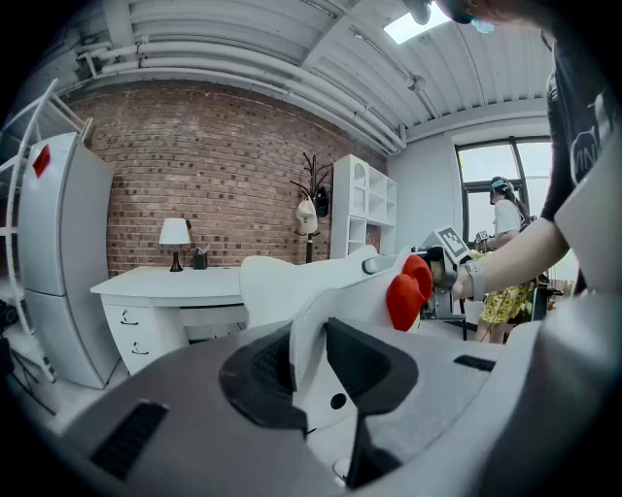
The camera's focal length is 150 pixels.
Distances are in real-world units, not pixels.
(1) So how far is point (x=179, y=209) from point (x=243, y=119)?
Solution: 3.3 feet.
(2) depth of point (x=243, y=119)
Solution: 3.5 feet.
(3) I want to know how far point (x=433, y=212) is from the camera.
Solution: 5.1 feet.
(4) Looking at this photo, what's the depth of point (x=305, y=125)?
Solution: 4.6 feet.
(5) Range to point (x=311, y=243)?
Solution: 4.2 feet.
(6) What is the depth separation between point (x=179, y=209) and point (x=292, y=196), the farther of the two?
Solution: 1.6 feet.
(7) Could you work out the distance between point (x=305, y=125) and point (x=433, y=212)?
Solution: 6.3 feet.
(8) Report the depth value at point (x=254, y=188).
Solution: 4.0 feet.
